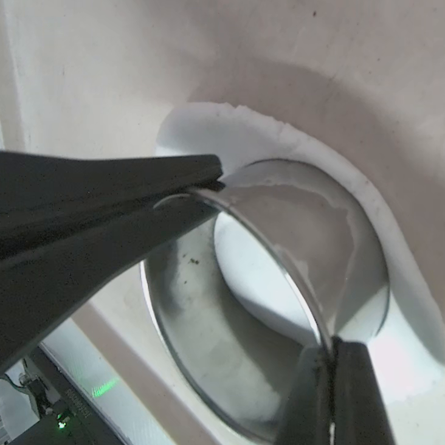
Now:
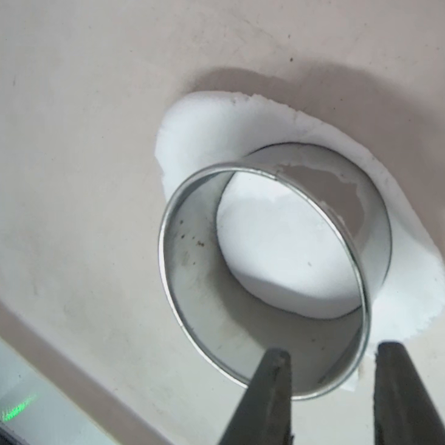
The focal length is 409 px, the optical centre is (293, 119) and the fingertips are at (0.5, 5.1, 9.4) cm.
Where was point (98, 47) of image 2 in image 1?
[123, 25]
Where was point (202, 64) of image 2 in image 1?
[220, 33]
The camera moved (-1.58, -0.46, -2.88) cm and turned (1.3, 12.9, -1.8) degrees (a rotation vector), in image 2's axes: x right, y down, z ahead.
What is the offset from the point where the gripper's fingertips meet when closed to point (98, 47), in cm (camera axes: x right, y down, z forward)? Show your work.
Match in image 1: (123, 25)
Lens distortion: small
With the camera's turn undone = (123, 25) rotated by (-1.3, -12.9, 1.8) degrees = (7, 15)
Shift in x = 7 - 98 = -91 px
Pixels from centre = 7 - 293 = -286 px
Depth = (focal length * move right - pixels from centre * move ahead) / shift = (409 * (-1.58) - (-286) * (-2.88)) / (-91) = (-646.22 - 823.68) / (-91) = -1469.9 / (-91) = 16.2 cm
Right of the camera: about -7.8 cm
Down from the camera: about -2.7 cm
Offset = (right, down, depth) - fingertips = (-7.8, -2.7, 16.2) - (0.5, 5.1, 9.4) = (-8.3, -7.8, 6.8) cm
Between the fingers? no
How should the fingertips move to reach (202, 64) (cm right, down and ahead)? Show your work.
Match in image 1: (220, 33)
Lens distortion: small
With the camera's turn undone = (220, 33) rotated by (-1.3, -12.9, 1.8) degrees = (123, 33)
Shift in x = 123 - 202 = -79 px
Pixels from centre = 123 - 293 = -170 px
Depth = (focal length * move right - pixels from centre * move ahead) / shift = (409 * (-1.58) - (-170) * (-2.88)) / (-79) = (-646.22 - 489.6) / (-79) = -1135.82 / (-79) = 14.4 cm
Right of the camera = (x - centre x) * depth / focal length = (202 - 293) * 14.4 / 409 = -3.2 cm
Down from the camera = (y - centre y) * depth / focal length = (64 - 119) * 14.4 / 409 = -1.9 cm
Offset = (right, down, depth) - fingertips = (-3.2, -1.9, 14.4) - (0.5, 5.1, 9.4) = (-3.7, -7.0, 5.0) cm
Between the fingers? no
